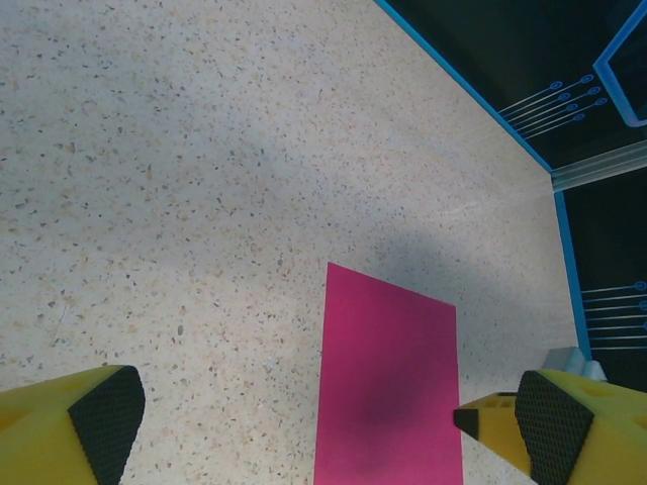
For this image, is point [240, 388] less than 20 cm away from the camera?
No.
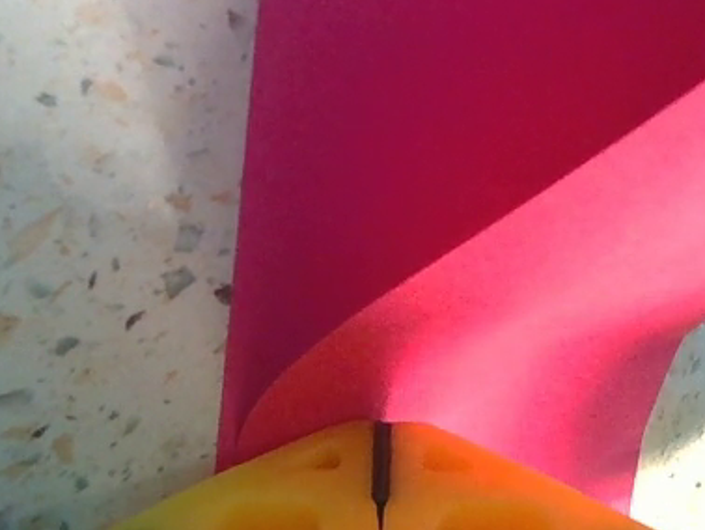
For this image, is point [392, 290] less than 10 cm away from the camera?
Yes.
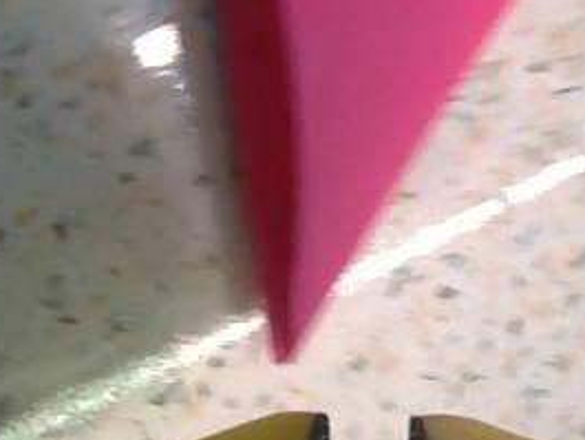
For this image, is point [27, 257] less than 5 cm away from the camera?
No.
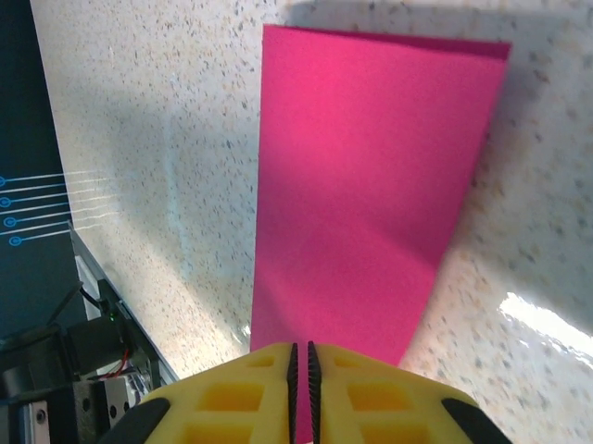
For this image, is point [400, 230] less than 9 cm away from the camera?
No.
